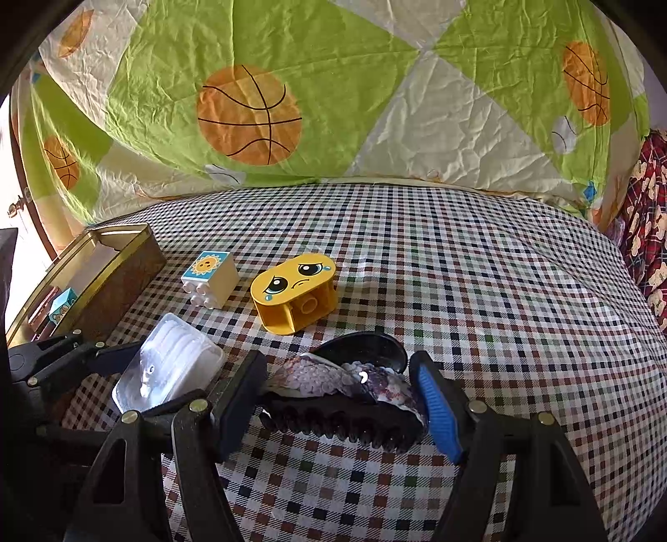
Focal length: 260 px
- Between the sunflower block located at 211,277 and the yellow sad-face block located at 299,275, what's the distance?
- 71 millimetres
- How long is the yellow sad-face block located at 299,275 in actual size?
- 61 millimetres
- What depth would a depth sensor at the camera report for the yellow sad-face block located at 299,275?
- 172 millimetres
